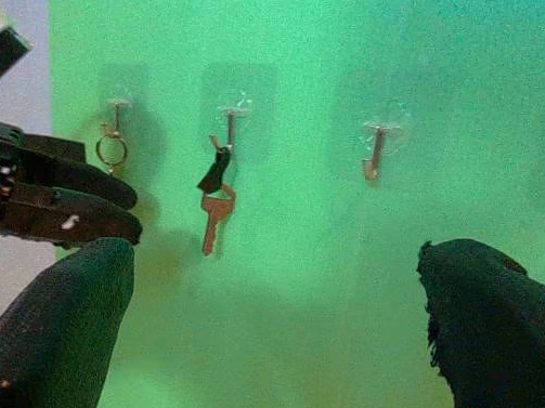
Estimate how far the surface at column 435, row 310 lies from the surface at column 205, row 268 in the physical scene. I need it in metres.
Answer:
0.198 metres.
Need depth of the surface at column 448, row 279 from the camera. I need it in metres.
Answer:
0.094 metres.
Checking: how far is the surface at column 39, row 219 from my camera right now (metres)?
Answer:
0.210 metres.
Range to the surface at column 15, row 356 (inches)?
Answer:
2.3 inches.
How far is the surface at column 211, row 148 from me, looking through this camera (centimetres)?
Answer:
26.1 centimetres.
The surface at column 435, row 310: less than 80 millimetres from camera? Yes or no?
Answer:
No.
